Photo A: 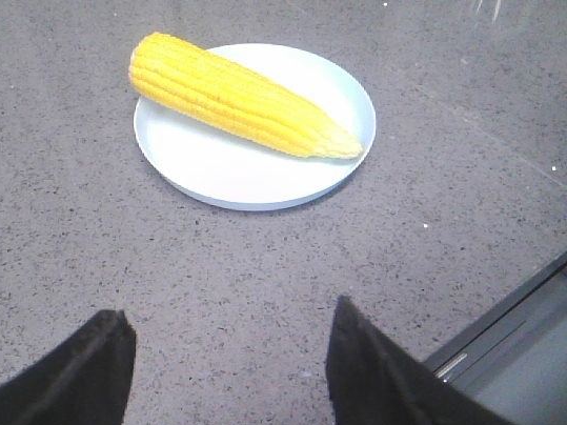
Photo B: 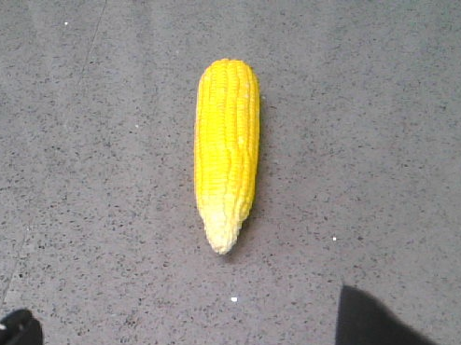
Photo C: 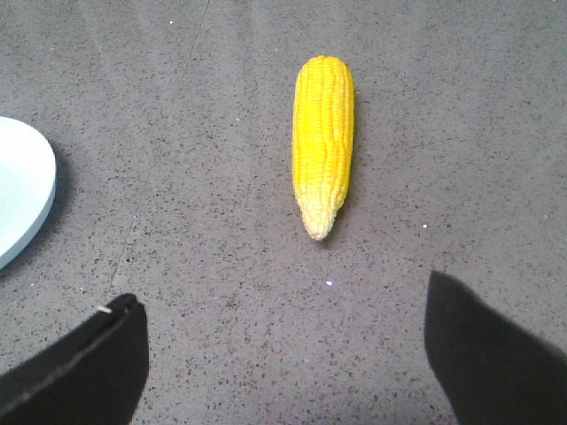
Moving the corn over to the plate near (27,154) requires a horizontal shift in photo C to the left.
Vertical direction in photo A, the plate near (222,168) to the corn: up.
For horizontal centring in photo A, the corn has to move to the right.
